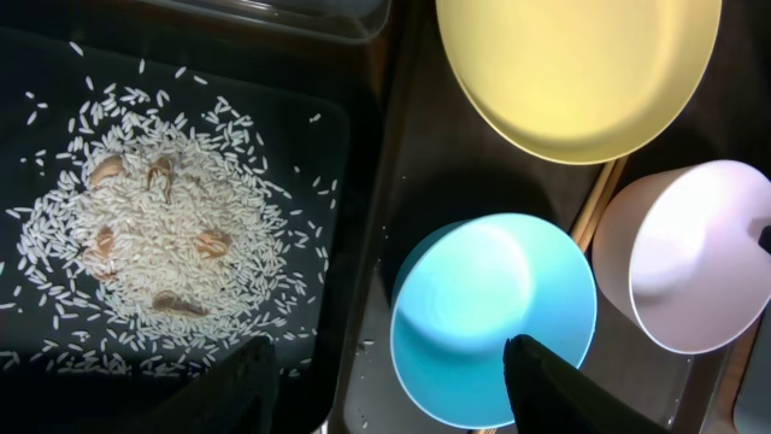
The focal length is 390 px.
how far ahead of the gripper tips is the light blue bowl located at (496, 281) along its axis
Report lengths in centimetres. I'd say 13.7cm.
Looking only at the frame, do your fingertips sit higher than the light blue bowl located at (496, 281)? No.
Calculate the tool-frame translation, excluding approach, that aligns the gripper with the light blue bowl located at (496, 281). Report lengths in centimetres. Shift 7.0cm to the right and 7.5cm down.
